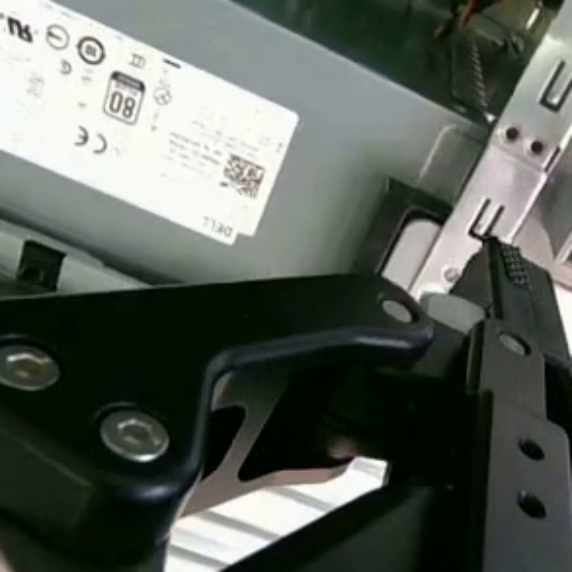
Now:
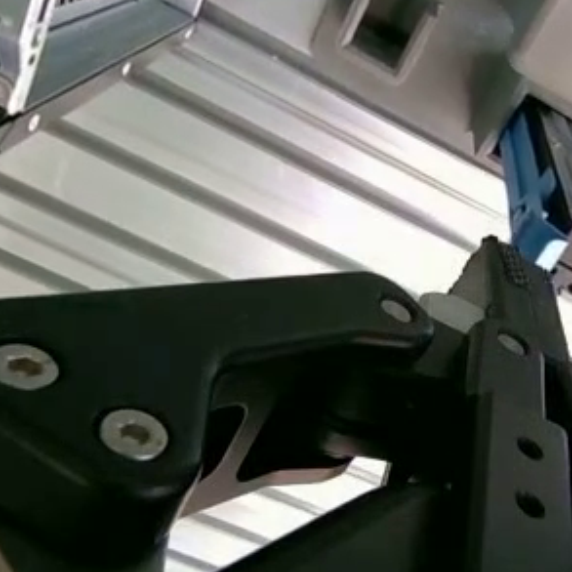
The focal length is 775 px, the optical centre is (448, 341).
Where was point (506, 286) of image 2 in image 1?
on the gripper
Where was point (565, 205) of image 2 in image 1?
out of view
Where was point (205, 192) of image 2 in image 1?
hidden
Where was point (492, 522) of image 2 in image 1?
on the gripper
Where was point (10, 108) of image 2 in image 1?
hidden
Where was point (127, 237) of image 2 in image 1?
hidden
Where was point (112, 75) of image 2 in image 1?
hidden
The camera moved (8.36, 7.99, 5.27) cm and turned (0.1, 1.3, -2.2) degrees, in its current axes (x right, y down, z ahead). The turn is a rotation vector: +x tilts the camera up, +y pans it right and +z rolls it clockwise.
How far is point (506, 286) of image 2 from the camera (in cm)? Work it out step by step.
Match in image 1: it moves with the camera, so can't triangulate
Depth ≈ 14.5 cm
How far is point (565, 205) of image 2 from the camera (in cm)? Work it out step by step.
Match in image 1: out of view, so can't triangulate
Depth ≈ 22.0 cm
